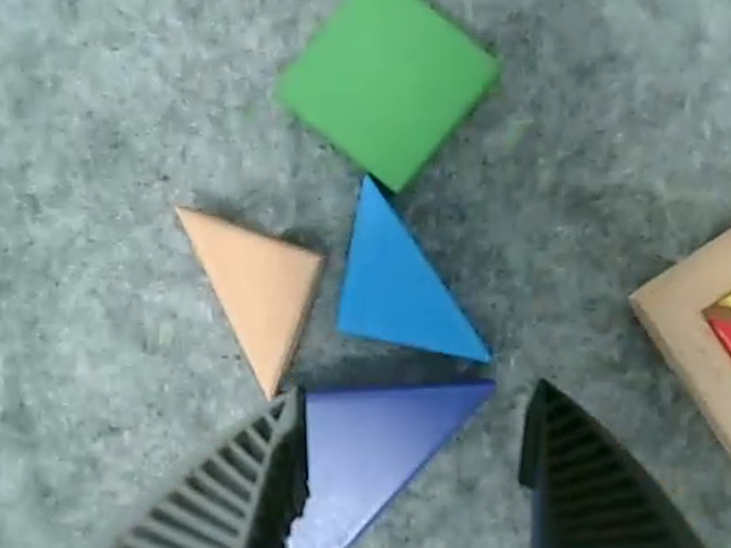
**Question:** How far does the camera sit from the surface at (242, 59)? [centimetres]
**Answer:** Estimated at 15.1 cm.

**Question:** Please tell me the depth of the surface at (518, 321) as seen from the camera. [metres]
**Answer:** Roughly 0.145 m.

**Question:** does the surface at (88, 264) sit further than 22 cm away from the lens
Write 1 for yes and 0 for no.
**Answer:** 0

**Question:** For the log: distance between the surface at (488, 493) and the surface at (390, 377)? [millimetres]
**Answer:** 30 mm or so.

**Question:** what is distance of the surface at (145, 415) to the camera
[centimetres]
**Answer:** 15.4 cm from the camera.

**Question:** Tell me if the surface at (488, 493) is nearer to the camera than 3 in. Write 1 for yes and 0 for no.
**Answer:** 0

